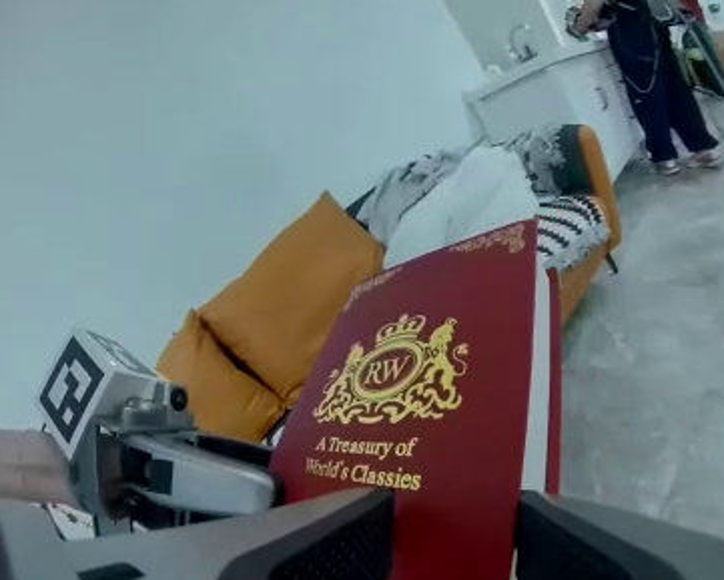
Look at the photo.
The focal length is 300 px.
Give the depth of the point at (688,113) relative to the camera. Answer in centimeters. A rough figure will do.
86 cm
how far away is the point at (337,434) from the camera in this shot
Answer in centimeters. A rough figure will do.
13 cm
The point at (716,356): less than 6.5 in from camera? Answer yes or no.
No
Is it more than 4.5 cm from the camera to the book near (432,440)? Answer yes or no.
Yes
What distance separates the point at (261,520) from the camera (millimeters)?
66 mm
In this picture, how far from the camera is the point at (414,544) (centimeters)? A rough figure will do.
8 cm
